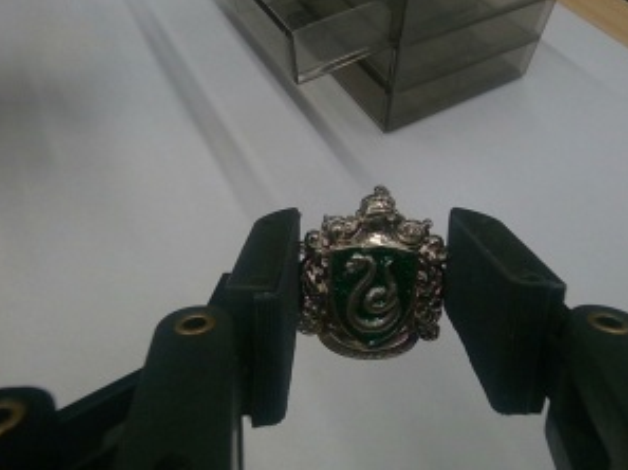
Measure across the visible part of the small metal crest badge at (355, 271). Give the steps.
True size ≈ 2.9 cm
Edges: (303, 269), (442, 276)
Size in the image = √((442 − 303)² + (276 − 269)²) = 139 px
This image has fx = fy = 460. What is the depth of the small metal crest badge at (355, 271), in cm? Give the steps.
Depth = focal length × true size ÷ size in the image = 460 × 2.9 ÷ 139 = 9.6 cm
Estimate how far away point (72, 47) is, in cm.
37.8
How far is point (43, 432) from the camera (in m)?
0.052
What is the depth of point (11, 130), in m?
0.322
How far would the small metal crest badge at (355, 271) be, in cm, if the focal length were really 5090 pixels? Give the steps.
Depth = focal length × true size ÷ size in the image = 5090 × 2.9 ÷ 139 = 106.2 cm
